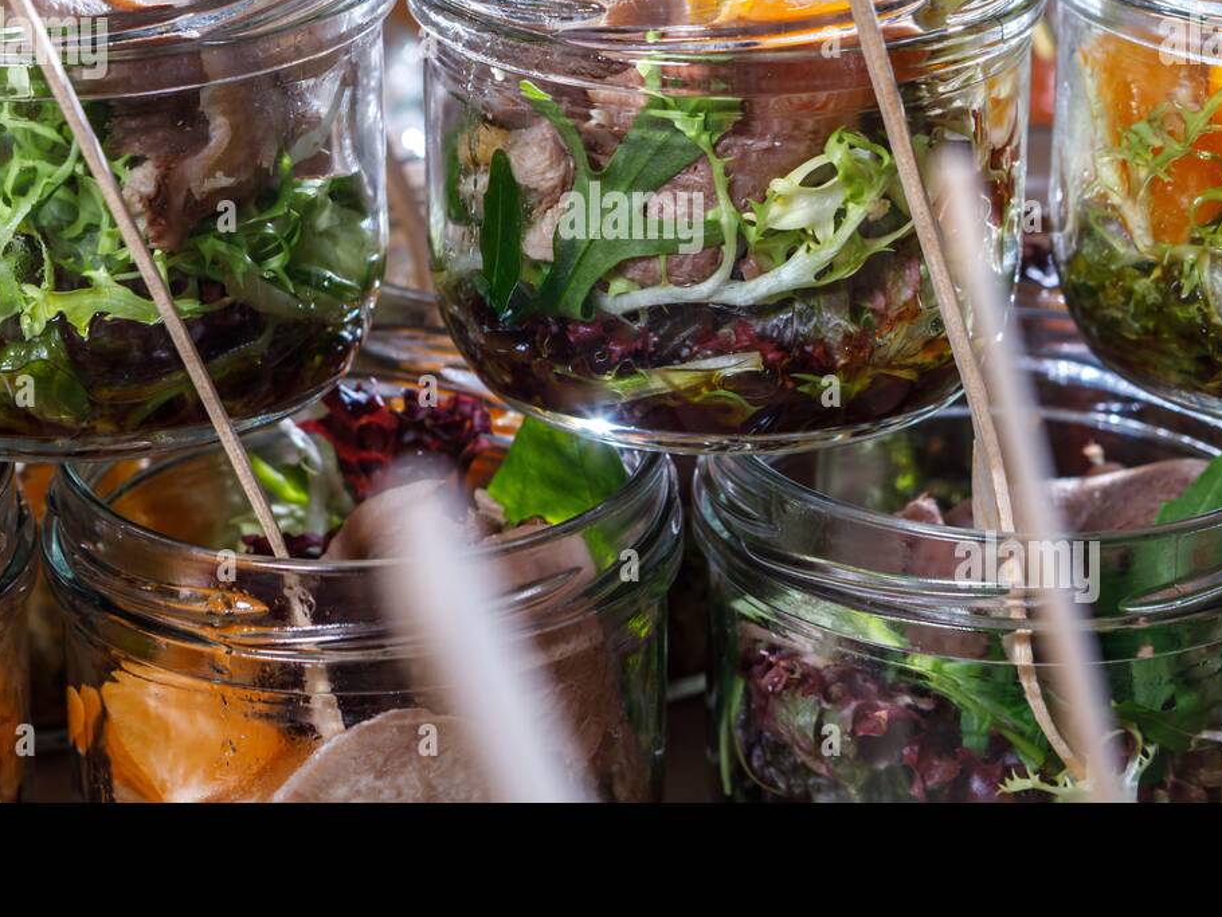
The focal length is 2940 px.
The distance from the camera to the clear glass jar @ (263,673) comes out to 17.3 inches.
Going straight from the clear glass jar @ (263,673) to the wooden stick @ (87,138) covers 3.4 inches.
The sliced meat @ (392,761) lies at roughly 17.2 inches from the camera.
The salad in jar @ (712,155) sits 16.5 inches from the camera.
